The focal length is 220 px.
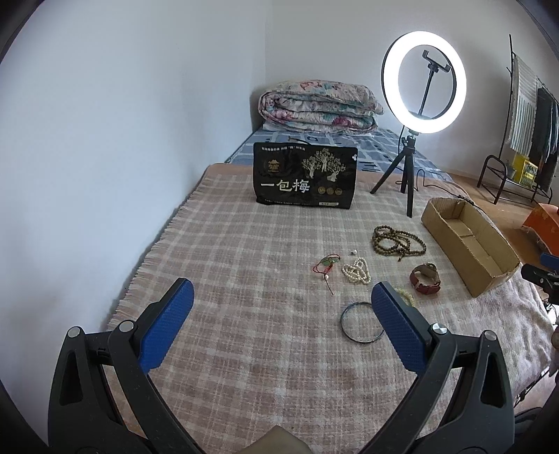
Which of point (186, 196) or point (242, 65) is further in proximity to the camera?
point (242, 65)

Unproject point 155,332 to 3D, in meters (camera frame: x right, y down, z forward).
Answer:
(-0.049, 0.045, 0.067)

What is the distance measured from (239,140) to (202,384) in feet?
3.315

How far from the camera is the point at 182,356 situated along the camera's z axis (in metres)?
0.225

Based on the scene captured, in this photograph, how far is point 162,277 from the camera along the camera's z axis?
0.328 meters

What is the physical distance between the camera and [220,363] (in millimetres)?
224

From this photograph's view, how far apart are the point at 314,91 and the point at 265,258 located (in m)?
1.052

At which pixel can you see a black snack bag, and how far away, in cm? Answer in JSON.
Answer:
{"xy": [306, 178], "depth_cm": 48.8}

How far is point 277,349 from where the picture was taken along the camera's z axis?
244 mm

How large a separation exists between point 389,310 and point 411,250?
14.62 inches

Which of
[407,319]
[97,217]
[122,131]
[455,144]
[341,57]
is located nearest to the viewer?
[407,319]

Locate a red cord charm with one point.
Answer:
(327, 265)

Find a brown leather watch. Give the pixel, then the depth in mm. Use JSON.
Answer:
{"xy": [425, 278], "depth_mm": 321}

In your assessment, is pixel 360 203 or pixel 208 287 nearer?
pixel 208 287

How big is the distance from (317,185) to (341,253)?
177 millimetres

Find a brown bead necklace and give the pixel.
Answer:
[398,243]

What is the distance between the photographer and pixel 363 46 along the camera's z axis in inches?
45.43

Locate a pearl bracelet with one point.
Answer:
(356,271)

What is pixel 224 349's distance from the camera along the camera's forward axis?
9.47 inches

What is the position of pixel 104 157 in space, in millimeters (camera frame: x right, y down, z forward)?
(-284, -101, 251)

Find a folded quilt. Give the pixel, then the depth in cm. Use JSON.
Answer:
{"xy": [318, 107], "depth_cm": 111.5}

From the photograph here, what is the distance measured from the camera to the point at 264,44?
121.2 cm

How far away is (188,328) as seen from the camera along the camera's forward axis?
26.0cm
